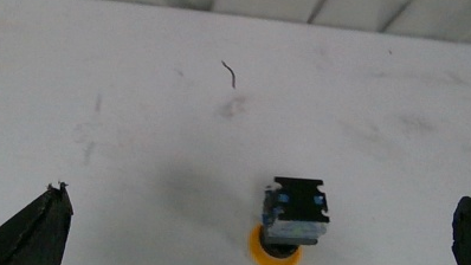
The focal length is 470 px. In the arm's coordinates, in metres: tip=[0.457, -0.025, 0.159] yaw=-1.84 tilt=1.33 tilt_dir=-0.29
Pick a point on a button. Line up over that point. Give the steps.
Button: pixel (291, 221)
Going straight down, the gripper lands: below the image
Error right in the image: about 0.059 m
Error up in the image: about 0.089 m
Image right, in the arm's axes = (cos(yaw), sin(yaw)) = (cos(-1.84), sin(-1.84)) = (-0.266, -0.964)
Image up, in the arm's axes = (-sin(yaw), cos(yaw)) = (0.964, -0.266)
Move = error right * image right + error up * image up = 0.059 * (-0.266, -0.964) + 0.089 * (0.964, -0.266) = (0.070, -0.081) m
New position = tip + move = (0.457, -0.025) + (0.070, -0.081) = (0.527, -0.106) m
Length of the move = sqrt(0.070^2 + (-0.081)^2) = 0.107 m
Lined up to begin with (within 0.02 m)? 0.107 >= 0.02, so no
